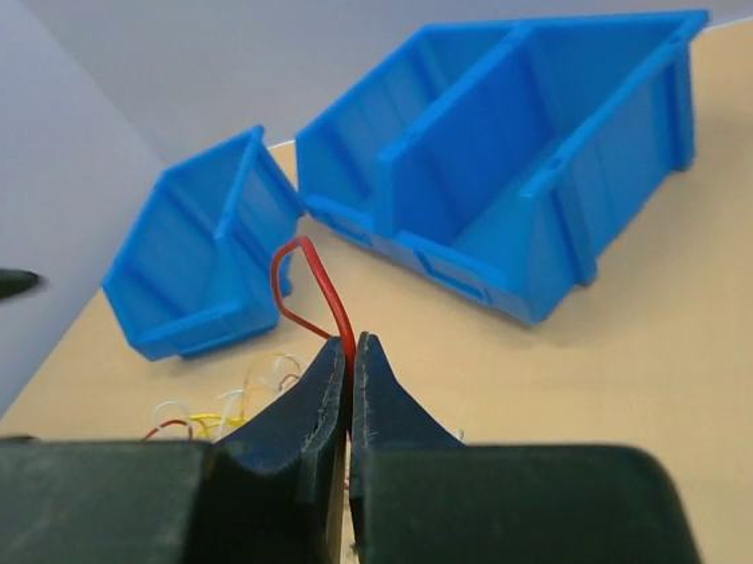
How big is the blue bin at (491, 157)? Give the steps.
Physical size: about 34.9 cm
Edges: (300, 183), (688, 162)
Apparent size = sqrt((688 - 300)^2 + (183 - 162)^2) = 389 px
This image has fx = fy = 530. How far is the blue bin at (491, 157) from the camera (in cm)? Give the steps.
Depth = focal length * physical size / apparent size = 530 * 34.9 / 389 = 47.6 cm
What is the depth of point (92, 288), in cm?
82.7
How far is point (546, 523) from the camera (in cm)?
3.1
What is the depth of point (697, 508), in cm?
26.9
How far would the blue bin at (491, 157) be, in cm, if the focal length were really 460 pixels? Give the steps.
Depth = focal length * physical size / apparent size = 460 * 34.9 / 389 = 41.3 cm
